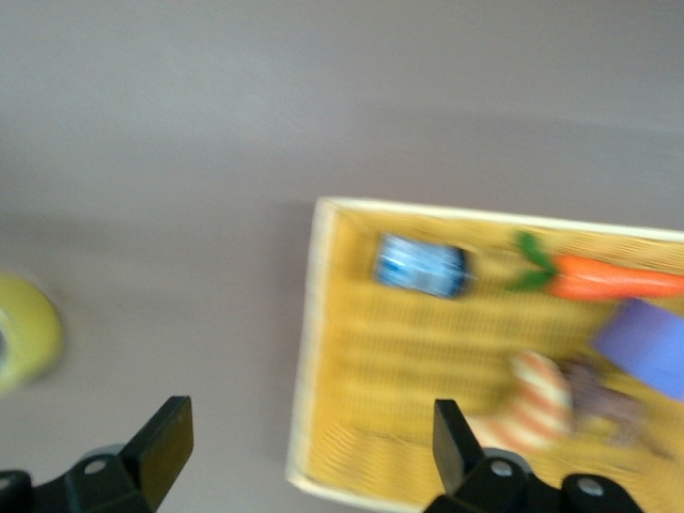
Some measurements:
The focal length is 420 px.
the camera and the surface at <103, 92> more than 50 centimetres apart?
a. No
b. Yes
a
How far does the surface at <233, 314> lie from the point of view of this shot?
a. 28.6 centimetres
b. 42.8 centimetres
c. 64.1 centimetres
b
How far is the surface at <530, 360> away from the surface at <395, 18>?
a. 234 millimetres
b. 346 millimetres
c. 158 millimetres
b
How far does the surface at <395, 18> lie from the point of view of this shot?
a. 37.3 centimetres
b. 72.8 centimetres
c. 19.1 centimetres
a
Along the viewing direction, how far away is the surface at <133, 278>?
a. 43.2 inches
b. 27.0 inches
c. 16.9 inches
c
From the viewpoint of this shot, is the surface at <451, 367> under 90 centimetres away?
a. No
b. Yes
b
